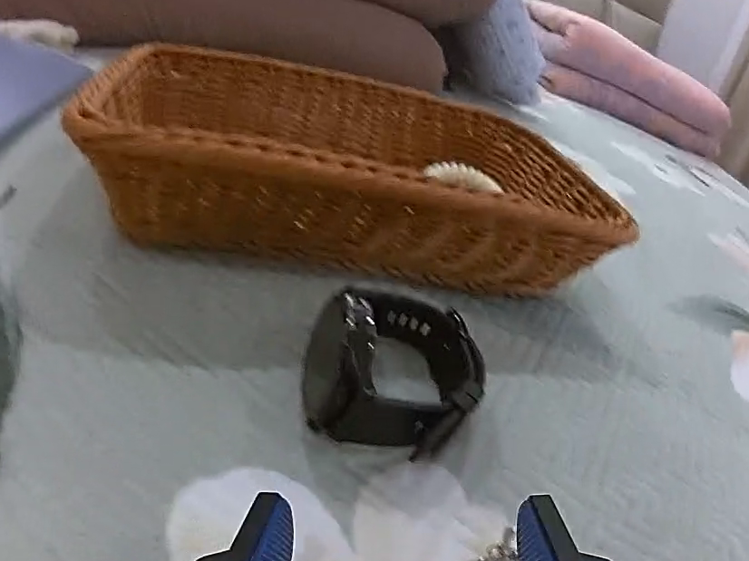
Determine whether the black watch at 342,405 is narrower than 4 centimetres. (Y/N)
N

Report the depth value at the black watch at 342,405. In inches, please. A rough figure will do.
about 7 inches

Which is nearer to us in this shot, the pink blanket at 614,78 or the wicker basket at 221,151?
the wicker basket

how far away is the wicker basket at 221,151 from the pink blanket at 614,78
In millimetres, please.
about 1324 millimetres

